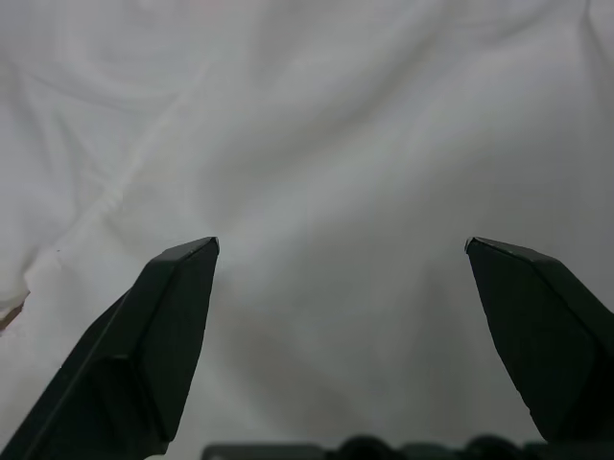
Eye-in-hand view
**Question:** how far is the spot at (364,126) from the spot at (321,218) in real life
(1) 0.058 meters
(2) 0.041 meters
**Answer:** (2) 0.041 meters

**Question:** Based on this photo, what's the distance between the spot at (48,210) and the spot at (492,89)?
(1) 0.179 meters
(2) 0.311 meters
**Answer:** (1) 0.179 meters

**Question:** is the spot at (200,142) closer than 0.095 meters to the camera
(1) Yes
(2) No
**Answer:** (2) No

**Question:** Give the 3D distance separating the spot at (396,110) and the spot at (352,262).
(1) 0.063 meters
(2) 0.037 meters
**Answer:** (1) 0.063 meters

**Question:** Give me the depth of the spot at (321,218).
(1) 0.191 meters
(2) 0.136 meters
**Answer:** (2) 0.136 meters

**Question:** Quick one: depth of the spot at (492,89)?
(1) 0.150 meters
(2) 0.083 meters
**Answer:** (1) 0.150 meters

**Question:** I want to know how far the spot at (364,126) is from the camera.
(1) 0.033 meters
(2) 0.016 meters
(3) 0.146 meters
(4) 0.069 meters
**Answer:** (3) 0.146 meters

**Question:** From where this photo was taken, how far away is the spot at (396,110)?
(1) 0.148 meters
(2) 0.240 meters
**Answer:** (1) 0.148 meters

